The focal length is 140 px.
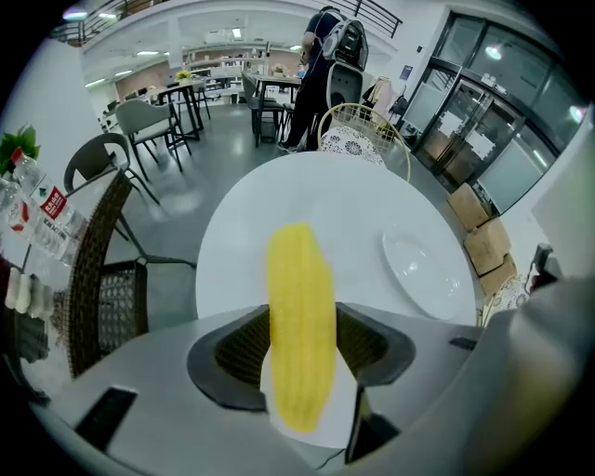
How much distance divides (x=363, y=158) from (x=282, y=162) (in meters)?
0.613

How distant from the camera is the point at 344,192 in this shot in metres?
0.235

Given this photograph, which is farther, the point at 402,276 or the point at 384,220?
the point at 384,220

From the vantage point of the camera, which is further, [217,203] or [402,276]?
[217,203]

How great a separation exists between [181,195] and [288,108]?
151.9 cm

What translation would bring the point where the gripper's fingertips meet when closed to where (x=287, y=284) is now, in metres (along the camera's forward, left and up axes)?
(-0.006, 0.017, 0.017)

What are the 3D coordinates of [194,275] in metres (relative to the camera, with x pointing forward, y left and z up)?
(0.730, 0.641, -0.240)

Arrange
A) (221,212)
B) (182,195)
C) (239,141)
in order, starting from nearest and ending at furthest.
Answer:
(221,212) < (182,195) < (239,141)

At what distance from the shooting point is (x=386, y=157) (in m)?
2.235

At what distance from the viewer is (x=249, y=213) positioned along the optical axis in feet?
0.574

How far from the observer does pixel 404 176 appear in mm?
2008

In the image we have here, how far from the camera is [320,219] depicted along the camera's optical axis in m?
0.194

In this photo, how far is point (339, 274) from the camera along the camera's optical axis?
0.159 metres

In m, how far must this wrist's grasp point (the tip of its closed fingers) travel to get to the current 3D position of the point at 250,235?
0.099

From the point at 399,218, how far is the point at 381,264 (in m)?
0.122

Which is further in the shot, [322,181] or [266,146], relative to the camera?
[266,146]

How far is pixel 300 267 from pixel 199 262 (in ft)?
0.357

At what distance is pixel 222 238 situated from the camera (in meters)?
0.150

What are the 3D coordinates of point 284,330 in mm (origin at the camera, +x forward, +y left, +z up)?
(102, 12, -77)

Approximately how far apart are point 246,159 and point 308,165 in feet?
4.598

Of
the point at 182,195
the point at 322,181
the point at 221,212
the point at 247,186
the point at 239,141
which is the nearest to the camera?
the point at 221,212

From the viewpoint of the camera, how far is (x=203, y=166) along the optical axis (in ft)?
3.874

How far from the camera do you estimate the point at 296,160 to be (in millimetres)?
256

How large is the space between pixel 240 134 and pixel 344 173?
209.3cm

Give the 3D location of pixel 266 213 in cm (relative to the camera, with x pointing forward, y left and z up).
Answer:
(18.0, 4.3, 3.1)

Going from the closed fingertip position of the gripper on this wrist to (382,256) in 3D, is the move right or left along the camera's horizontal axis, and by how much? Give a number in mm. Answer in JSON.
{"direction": "right", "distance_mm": 111}

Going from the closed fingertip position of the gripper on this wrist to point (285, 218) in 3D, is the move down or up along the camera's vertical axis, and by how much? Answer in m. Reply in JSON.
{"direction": "up", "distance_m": 0.077}
